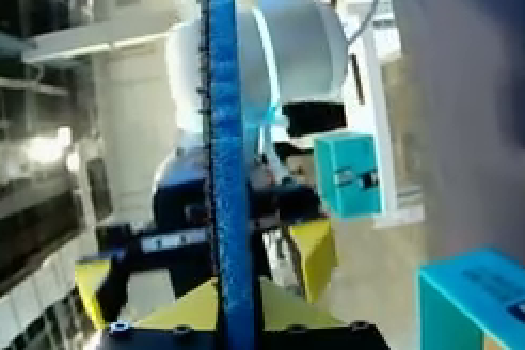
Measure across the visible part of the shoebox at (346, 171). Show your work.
Physical size ≈ 29.8 cm
Edges: (341, 134), (352, 216)
Size in the image = √((352 − 341)² + (216 − 134)²) = 83 px
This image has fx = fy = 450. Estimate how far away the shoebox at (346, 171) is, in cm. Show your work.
Distance from the camera = focal length × physical size ÷ size in the image = 450 × 29.8 ÷ 83 = 161.6 cm
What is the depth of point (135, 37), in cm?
742.1
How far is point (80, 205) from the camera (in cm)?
858.2
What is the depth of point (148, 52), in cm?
827.2
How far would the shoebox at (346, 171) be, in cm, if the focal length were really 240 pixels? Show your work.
Distance from the camera = focal length × physical size ÷ size in the image = 240 × 29.8 ÷ 83 = 86.2 cm
